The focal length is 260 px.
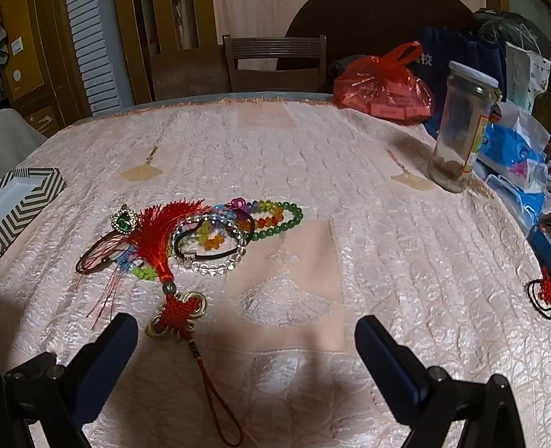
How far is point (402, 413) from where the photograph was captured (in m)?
0.060

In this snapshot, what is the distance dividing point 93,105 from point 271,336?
1.404m

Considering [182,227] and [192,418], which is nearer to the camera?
[192,418]

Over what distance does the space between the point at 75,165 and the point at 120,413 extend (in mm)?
446

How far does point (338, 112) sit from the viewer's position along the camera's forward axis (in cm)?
50.9

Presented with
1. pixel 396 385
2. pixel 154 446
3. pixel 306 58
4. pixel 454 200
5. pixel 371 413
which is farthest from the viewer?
pixel 306 58

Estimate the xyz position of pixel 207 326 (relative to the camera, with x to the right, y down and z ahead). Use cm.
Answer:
(-4.7, 7.3, 17.3)

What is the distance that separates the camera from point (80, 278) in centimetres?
19.6

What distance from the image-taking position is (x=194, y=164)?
0.345 m

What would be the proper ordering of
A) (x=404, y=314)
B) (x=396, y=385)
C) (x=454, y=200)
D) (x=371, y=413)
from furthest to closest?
1. (x=454, y=200)
2. (x=404, y=314)
3. (x=371, y=413)
4. (x=396, y=385)

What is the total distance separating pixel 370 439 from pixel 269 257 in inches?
6.46

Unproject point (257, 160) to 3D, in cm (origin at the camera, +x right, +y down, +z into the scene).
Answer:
(-2.3, -8.6, 35.1)

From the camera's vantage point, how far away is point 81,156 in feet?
1.329

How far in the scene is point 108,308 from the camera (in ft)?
0.578

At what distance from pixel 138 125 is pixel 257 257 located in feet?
1.514

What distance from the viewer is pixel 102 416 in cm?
11.0

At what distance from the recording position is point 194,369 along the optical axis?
0.147m

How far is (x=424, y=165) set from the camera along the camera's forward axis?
14.24 inches

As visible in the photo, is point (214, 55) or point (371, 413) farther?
point (214, 55)

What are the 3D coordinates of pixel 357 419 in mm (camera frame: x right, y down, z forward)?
(55, 118, 124)

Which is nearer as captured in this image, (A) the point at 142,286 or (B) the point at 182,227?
(A) the point at 142,286

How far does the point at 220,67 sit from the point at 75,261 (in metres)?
0.967

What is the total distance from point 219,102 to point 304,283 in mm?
519
